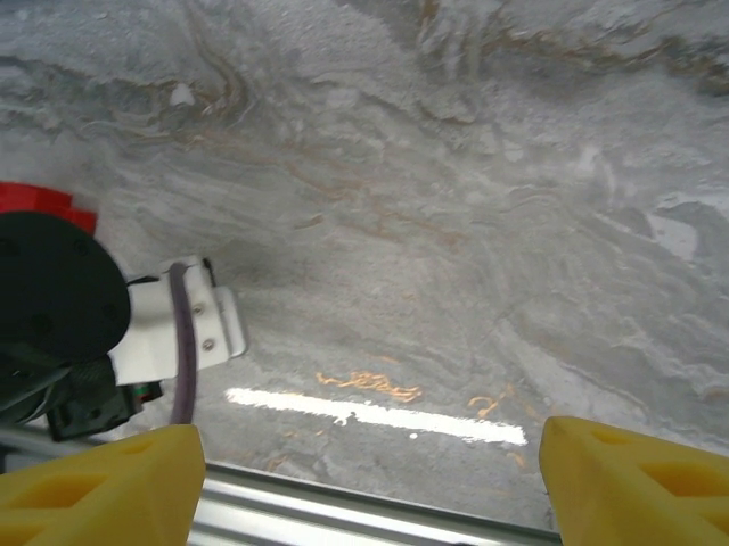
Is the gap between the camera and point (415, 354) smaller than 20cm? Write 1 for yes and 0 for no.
0

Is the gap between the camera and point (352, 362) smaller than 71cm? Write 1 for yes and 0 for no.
1

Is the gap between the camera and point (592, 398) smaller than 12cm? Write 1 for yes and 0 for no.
0

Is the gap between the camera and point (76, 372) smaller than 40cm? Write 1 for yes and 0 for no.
1

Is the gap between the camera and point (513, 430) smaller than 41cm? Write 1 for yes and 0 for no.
1

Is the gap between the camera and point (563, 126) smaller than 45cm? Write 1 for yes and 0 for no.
1

